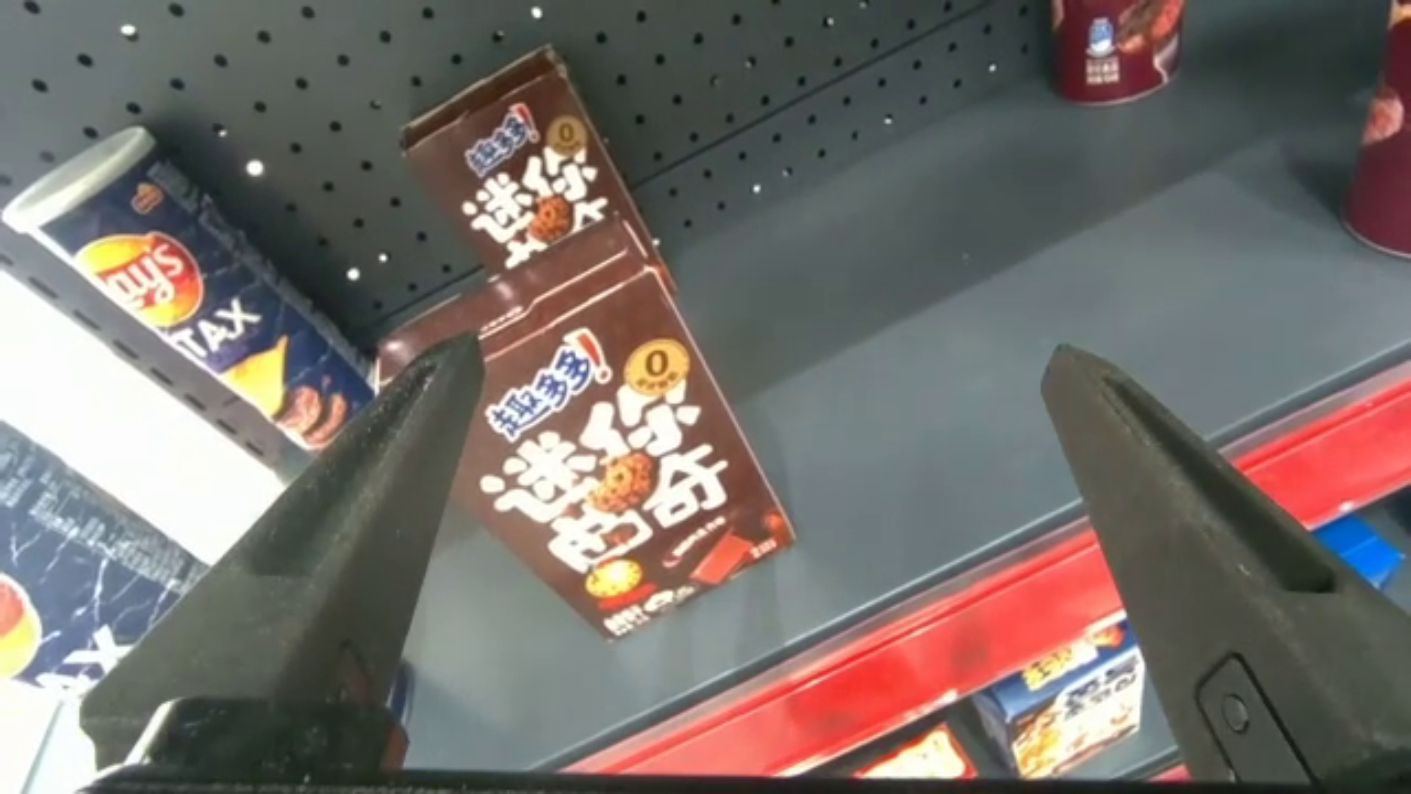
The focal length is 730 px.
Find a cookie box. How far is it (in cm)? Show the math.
Pixel: (629, 473)
Edge pixels: (465, 504), (710, 377)
Size in pixels = √((710 − 465)² + (504 − 377)²) = 276 px
Physical size ≈ 9.1 cm
Distance from the camera = focal length × physical size / size in pixels = 730 × 9.1 / 276 = 24.1 cm
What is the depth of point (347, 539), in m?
0.08
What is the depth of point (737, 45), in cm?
42.6
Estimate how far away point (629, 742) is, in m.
0.28
